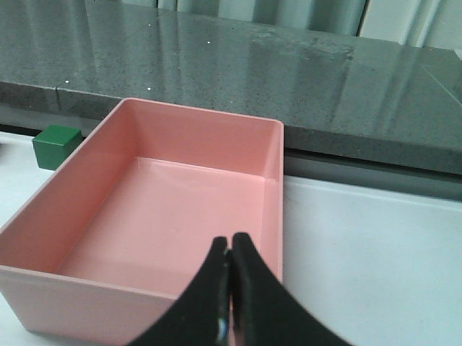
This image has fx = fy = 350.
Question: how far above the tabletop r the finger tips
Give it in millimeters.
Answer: 248

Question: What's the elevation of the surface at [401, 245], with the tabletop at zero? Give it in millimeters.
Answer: 0

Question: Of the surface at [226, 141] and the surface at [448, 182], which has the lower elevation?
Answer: surface at [448, 182]

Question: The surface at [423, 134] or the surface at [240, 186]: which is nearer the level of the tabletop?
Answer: surface at [240, 186]

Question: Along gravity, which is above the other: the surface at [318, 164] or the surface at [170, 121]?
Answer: surface at [170, 121]

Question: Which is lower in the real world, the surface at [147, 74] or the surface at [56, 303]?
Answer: surface at [56, 303]

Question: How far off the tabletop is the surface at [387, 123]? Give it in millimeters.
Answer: 95

